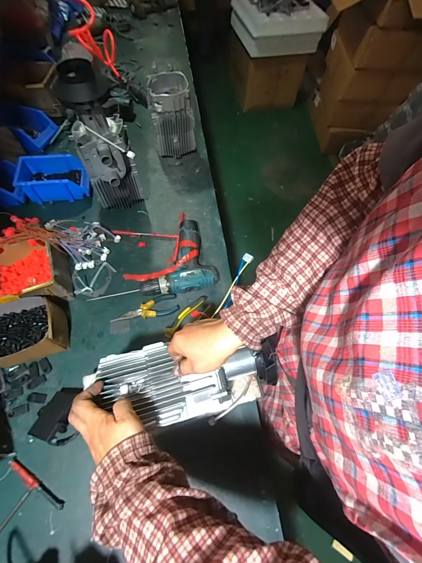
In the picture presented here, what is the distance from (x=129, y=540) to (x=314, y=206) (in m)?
0.40

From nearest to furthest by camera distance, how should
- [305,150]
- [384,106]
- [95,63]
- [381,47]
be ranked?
[95,63], [381,47], [384,106], [305,150]

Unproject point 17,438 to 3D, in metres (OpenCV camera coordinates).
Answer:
(-0.376, 0.304, 0.486)

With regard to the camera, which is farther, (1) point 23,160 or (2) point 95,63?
(2) point 95,63

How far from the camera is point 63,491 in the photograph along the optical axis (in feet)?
1.50

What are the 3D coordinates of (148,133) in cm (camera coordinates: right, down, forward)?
(-22.8, -54.1, 91.5)

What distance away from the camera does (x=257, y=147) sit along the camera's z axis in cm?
215.5

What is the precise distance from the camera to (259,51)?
71.11 inches

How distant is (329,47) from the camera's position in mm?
1919

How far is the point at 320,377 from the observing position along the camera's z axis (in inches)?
7.60

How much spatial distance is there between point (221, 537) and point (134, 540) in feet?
0.27

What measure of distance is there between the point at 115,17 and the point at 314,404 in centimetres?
193.8

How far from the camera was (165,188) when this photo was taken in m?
0.80

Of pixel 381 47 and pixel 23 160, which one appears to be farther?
pixel 381 47

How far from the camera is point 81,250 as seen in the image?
64.6 centimetres

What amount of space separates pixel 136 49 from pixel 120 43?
0.08 m

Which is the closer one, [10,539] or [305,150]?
[10,539]

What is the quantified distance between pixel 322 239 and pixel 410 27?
6.116ft

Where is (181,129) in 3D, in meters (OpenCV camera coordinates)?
(-0.090, -0.469, 0.775)

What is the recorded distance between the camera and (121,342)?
578 mm

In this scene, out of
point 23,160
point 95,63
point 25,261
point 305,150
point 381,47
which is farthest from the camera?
point 305,150

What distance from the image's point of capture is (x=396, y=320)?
0.15 m

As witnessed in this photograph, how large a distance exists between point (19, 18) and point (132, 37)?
0.48 metres
